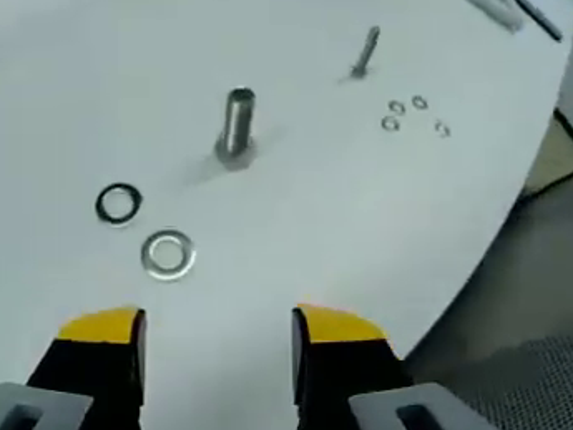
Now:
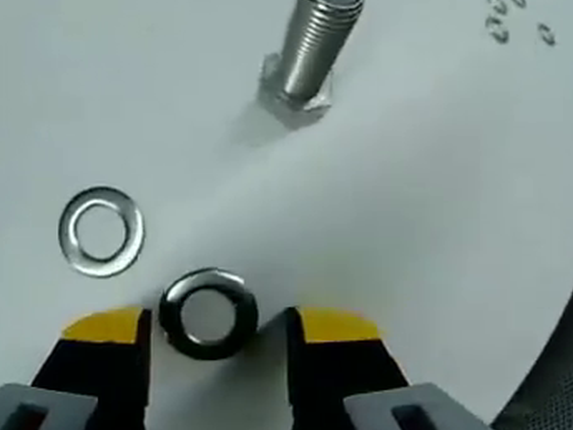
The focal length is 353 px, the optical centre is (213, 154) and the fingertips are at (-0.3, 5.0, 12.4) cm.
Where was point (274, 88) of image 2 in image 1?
[221, 148]
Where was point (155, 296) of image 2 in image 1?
[141, 244]
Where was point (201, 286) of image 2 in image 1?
[166, 240]
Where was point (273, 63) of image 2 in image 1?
[221, 135]
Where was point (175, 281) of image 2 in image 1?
[154, 237]
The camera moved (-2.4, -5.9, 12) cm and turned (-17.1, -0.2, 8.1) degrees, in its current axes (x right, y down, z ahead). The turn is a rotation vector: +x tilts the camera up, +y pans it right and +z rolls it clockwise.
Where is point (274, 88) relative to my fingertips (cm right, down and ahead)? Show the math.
Same point in image 1: (221, 148)
Lens distortion: small
Without the rotation = (221, 148) rotated by (17.1, 0.2, -8.1) degrees = (214, 38)
Shift in x = 214 − 274 = -60 px
Pixels from centre = 214 − 213 = 1 px
Depth = (focal length × move right − pixels from centre × move ahead) ÷ shift = (353 × (-2.4) − 1 × 12) ÷ (-60) = (-847.2 − 12) ÷ (-60) = -859.2 ÷ (-60) = 14.3 cm
Right of the camera = (x − centre x) × depth ÷ focal length = (274 − 213) × 14.3 ÷ 353 = 2.5 cm
Down from the camera = (y − centre y) × depth ÷ focal length = (88 − 154) × 14.3 ÷ 353 = -2.7 cm
Offset = (right, down, depth) − fingertips = (2.5, -2.7, 14.3) − (-0.3, 5.0, 12.4) = (2.8, -7.7, 1.9) cm
Between the fingers? no
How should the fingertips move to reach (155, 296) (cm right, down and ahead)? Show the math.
Same point in image 1: (141, 244)
Lens distortion: small
Without the rotation = (141, 244) rotated by (17.1, 0.2, -8.1) degrees = (150, 146)
Shift in y = 146 − 296 = -150 px
Pixels from centre = 146 − 154 = -8 px
Depth = (focal length × move down − pixels from centre × move ahead) ÷ shift = (353 × (-5.9) − (-8) × 12) ÷ (-150) = (-2082.7 − (-96)) ÷ (-150) = -1986.7 ÷ (-150) = 13.2 cm
Right of the camera ≈ -2.3 cm
Down from the camera ≈ 5.7 cm
Offset = (right, down, depth) − fingertips = (-2.3, 5.7, 13.2) − (-0.3, 5.0, 12.4) = (-2.0, 0.7, 0.8) cm
Between the fingers? maybe
